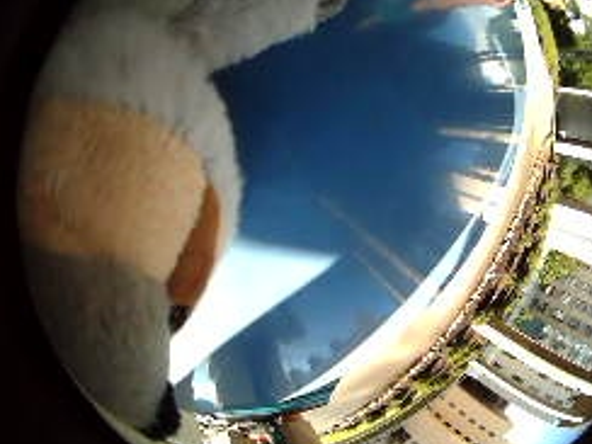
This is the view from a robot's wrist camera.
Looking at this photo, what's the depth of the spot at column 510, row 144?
3.6 in
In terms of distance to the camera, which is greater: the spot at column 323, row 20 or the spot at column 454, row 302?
The spot at column 454, row 302
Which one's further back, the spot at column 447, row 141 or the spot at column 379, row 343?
The spot at column 379, row 343
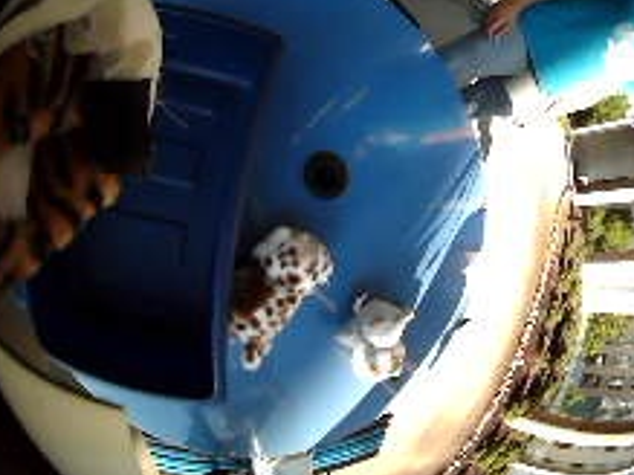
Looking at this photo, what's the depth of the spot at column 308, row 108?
11.6 in
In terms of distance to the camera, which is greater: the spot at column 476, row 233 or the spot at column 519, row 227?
The spot at column 519, row 227
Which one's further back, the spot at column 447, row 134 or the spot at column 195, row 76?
The spot at column 447, row 134
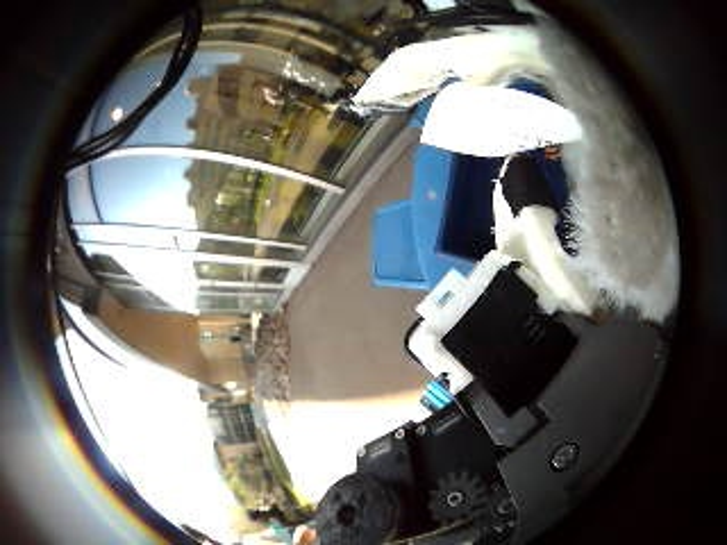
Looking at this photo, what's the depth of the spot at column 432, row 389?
16.4 in
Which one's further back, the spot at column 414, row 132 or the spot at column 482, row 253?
The spot at column 414, row 132
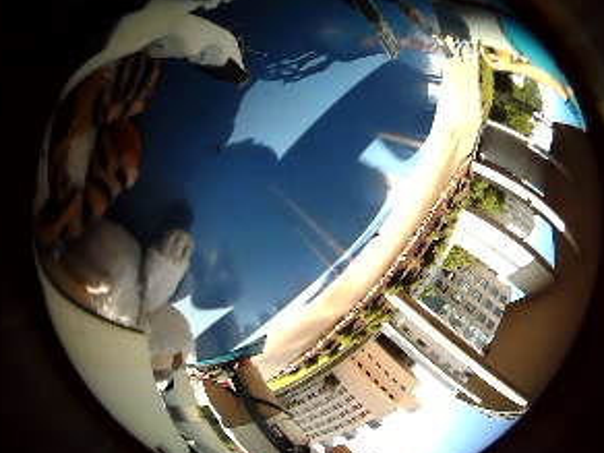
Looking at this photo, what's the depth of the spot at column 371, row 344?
197.1 in
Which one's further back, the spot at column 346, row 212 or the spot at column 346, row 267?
The spot at column 346, row 267
